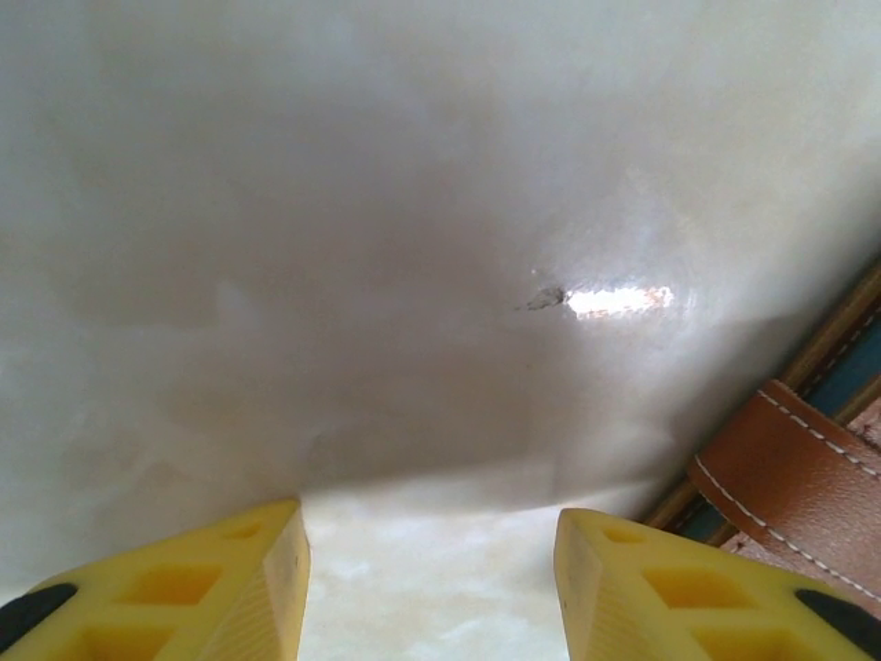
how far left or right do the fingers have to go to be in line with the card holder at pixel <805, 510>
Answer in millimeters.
Right 56 millimetres.

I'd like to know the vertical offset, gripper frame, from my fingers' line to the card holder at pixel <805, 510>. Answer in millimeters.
Up 12 millimetres.

